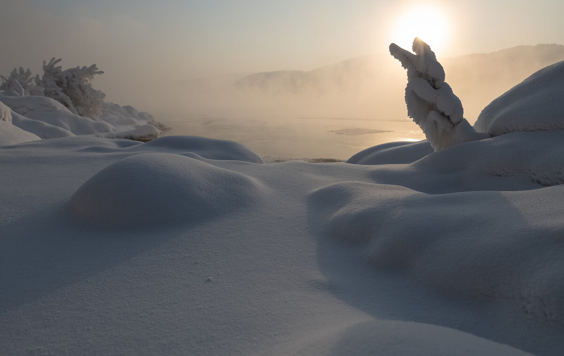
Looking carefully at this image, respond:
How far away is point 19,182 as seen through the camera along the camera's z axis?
3.58m

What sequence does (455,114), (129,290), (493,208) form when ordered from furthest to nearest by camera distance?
(455,114), (493,208), (129,290)

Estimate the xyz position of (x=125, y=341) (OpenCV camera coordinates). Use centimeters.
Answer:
(-75, 79, 147)

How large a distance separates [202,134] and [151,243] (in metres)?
16.6

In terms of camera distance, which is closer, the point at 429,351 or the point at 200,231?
the point at 429,351

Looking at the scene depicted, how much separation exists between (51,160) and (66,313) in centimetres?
386

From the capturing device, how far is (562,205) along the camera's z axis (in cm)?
203

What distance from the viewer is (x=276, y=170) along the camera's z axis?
4301mm

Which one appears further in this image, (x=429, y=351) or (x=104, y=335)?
(x=104, y=335)

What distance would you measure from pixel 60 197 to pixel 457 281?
3719 mm

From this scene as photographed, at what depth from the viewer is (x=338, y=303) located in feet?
5.50

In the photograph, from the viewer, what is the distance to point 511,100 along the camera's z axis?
4.23 m

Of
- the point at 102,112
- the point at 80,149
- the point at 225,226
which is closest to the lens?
the point at 225,226

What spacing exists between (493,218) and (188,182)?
8.39 ft

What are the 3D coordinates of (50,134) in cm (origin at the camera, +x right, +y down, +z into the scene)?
(-794, -150, 1050)

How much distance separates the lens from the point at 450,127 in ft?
13.7

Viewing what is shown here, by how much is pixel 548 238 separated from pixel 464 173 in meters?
2.30

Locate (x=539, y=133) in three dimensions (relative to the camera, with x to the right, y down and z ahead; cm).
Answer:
(303, -53, 361)

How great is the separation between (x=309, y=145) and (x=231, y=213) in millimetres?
11516

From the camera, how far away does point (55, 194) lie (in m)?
3.36

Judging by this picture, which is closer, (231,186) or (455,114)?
(231,186)

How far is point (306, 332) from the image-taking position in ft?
4.66

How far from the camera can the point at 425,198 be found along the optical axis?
2576mm
